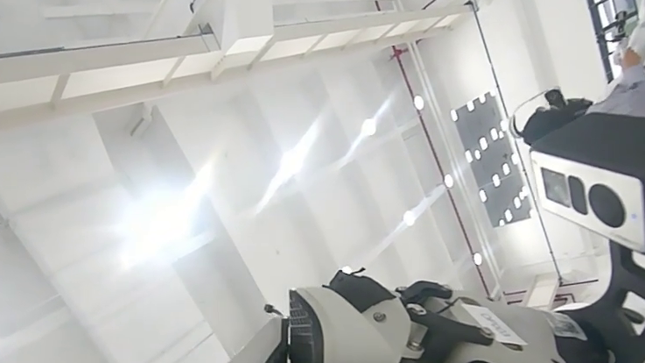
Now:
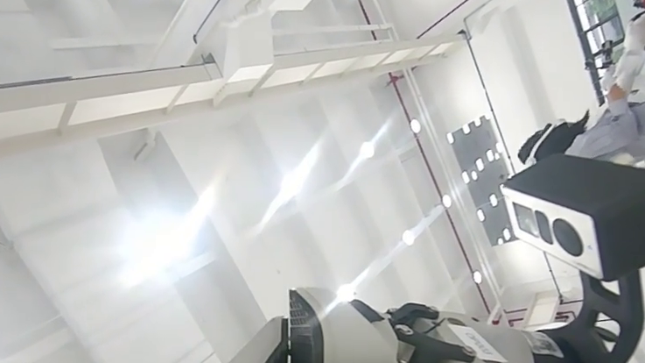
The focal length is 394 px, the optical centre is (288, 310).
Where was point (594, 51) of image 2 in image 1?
[605, 24]
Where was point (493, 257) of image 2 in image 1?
[493, 238]
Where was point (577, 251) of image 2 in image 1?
[617, 221]
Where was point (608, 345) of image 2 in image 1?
[637, 328]
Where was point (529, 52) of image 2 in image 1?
[539, 24]
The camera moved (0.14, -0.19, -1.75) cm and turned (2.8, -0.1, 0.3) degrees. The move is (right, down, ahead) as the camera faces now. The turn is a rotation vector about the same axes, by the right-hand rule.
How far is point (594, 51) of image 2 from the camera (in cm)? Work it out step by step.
Match in image 1: (605, 24)
Lens distortion: small
Corrected for the turn = (605, 24) rotated by (-2.8, 0.1, -0.3) degrees = (594, 50)
Shift in y = 50 - 51 = -1 px, too small to triangulate
Estimated depth ≈ 422.2 cm
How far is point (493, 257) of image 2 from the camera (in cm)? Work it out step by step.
Match in image 1: (493, 238)
Lens distortion: small
Corrected for the turn = (493, 238) rotated by (-2.8, 0.1, -0.3) degrees = (492, 257)
Shift in x = 492 - 493 = -1 px, too small to triangulate
Estimated depth ≈ 686.8 cm
